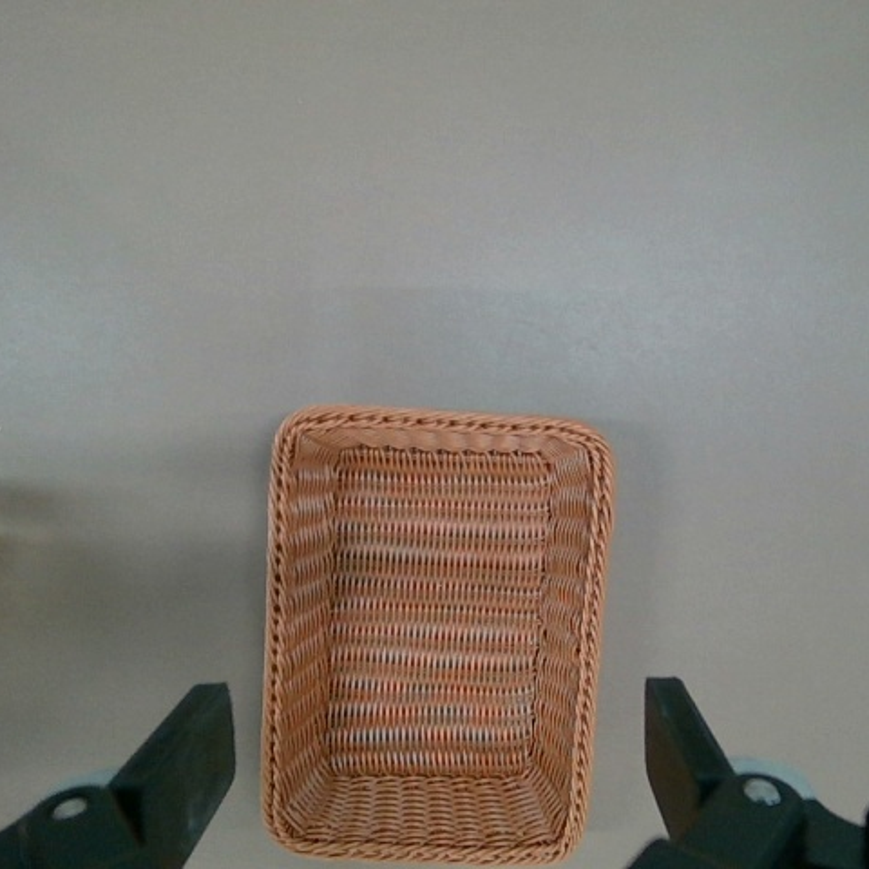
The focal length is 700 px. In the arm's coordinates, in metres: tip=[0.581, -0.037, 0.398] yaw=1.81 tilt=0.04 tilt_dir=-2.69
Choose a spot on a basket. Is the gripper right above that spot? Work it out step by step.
Basket: pixel (439, 538)
Going straight down, the gripper lands at: (472, 475)
Error right in the image ≈ -0.028 m
Error up in the image ≈ -0.050 m
Image right, in the arm's axes = (cos(yaw), sin(yaw)) = (cos(1.81), sin(1.81)) = (-0.237, 0.972)
Image up, in the arm's axes = (-sin(yaw), cos(yaw)) = (-0.972, -0.237)
Move = error right · image right + error up · image up = -0.028 · (-0.237, 0.972) + (-0.050) · (-0.972, -0.237) = (0.055, -0.015) m
Goal = tip + move = (0.581, -0.037) + (0.055, -0.015) = (0.636, -0.052) m
Length of the move = √(0.055² + (-0.015)²) = 0.057 m
Lined up (within 0.02 m)? 0.057 ≥ 0.02, so no
